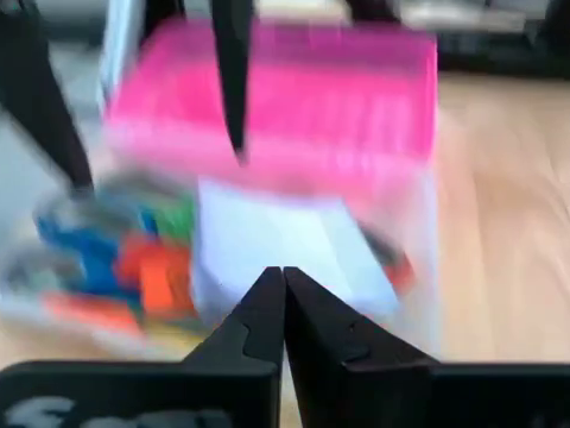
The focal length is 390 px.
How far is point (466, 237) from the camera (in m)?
0.210
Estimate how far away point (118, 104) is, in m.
0.281
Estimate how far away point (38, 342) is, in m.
0.185
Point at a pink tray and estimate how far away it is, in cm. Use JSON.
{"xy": [342, 93], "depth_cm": 28.2}
